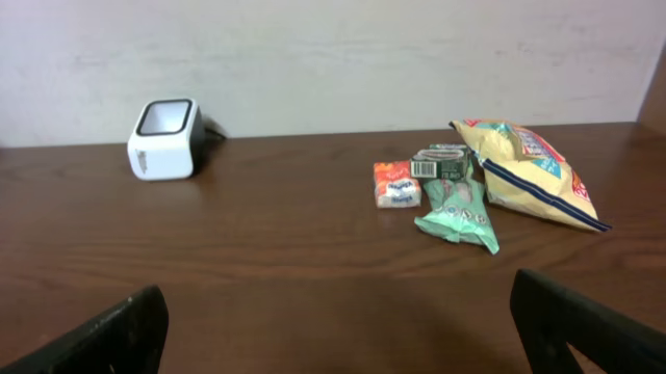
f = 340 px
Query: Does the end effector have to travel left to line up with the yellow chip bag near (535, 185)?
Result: no
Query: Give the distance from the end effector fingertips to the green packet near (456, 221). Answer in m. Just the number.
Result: 0.275
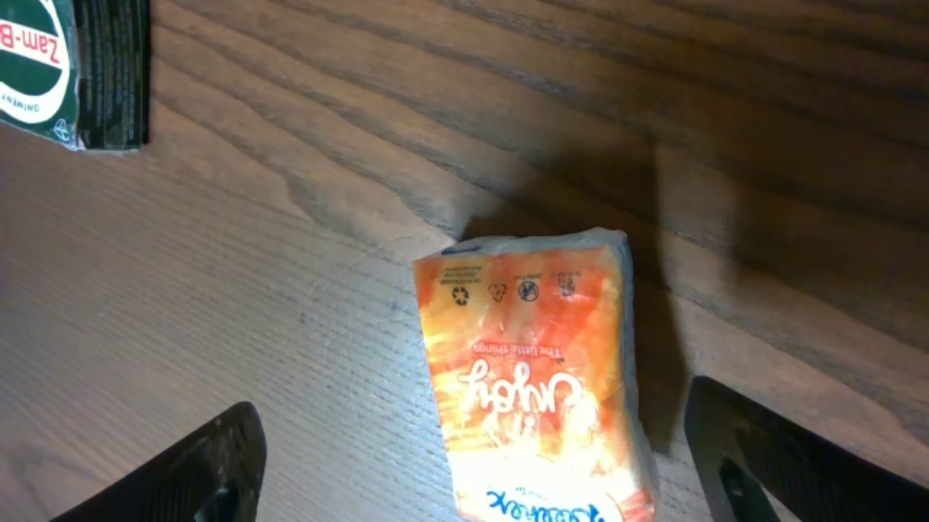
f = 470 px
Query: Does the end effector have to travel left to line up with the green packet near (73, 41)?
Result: yes
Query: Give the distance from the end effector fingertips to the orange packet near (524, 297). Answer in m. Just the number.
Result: 0.031
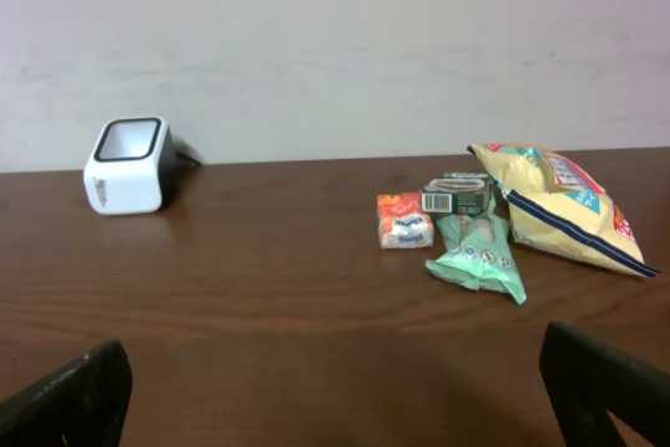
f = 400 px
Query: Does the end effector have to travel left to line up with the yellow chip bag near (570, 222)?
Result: no
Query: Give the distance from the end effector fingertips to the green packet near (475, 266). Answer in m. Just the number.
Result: 0.274
